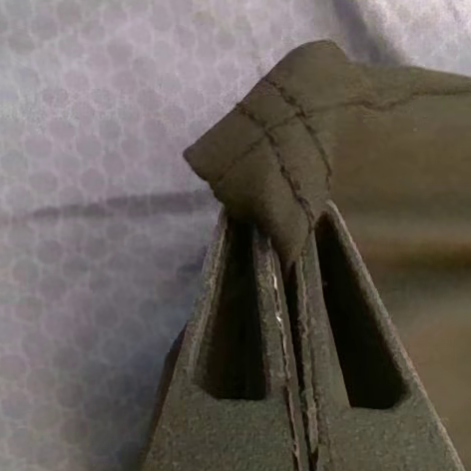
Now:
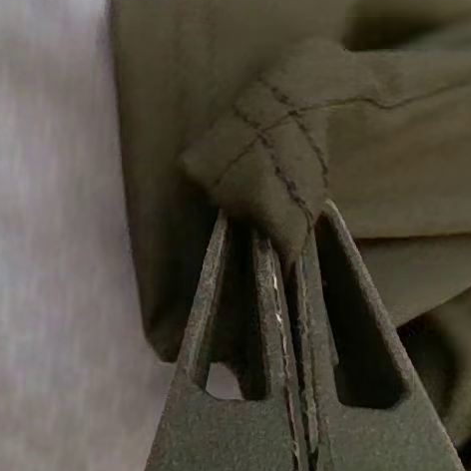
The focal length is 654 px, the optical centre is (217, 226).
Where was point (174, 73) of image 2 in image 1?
out of view
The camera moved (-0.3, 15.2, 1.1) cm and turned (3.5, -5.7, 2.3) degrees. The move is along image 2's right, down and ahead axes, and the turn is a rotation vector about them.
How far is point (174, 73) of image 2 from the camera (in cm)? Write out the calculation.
Match in image 1: out of view, so can't triangulate
Estimated depth: about 13.9 cm
